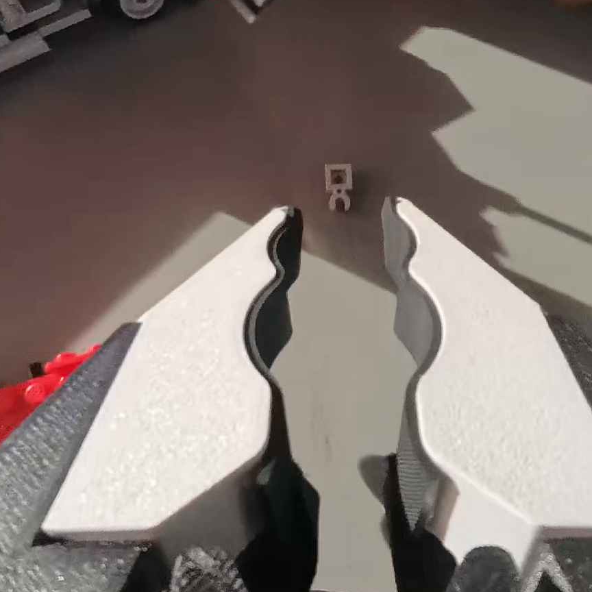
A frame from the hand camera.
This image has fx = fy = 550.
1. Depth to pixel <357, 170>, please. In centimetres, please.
around 17.0 cm
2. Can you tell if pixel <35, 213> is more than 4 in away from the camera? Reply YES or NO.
YES
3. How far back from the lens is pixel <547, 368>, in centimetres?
around 8.2 cm
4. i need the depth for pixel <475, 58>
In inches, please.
around 7.0 in
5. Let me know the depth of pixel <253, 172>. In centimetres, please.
around 17.1 cm
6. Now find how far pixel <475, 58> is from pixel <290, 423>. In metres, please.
around 0.133 m
